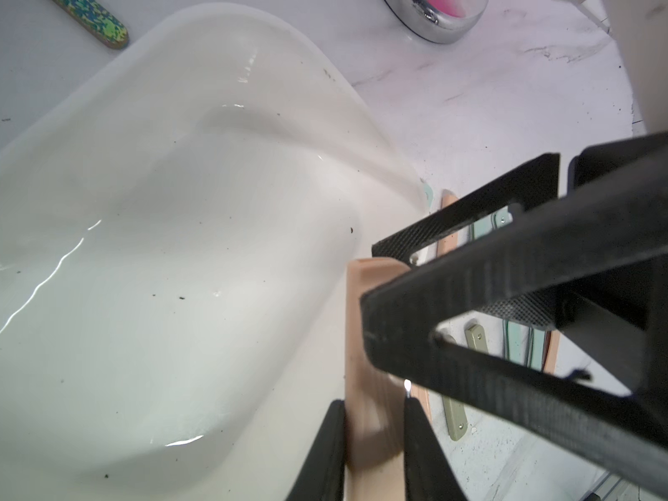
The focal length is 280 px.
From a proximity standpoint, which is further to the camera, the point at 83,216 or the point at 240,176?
the point at 240,176

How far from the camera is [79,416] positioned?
0.154 meters

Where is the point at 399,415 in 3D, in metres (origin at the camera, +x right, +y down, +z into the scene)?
(0.019, 0.044, 0.079)

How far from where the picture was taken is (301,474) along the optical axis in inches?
2.54

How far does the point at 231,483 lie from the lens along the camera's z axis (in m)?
0.189

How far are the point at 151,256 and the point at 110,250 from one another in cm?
1.8

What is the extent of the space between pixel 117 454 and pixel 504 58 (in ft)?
1.529

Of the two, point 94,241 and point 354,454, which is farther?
point 94,241

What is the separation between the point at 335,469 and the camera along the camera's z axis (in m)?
0.067

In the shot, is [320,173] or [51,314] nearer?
[51,314]

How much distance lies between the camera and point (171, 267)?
0.560 feet

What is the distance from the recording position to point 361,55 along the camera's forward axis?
0.227 metres

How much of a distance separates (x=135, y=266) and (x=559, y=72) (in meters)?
0.529

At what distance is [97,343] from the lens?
157 mm

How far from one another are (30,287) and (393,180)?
22.7cm

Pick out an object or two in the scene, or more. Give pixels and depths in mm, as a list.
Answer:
- fruit knife [377, 439]: 76 mm

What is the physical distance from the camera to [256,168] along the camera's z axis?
0.190 m

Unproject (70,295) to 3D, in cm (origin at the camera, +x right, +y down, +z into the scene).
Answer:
(-12.8, 2.1, 15.2)
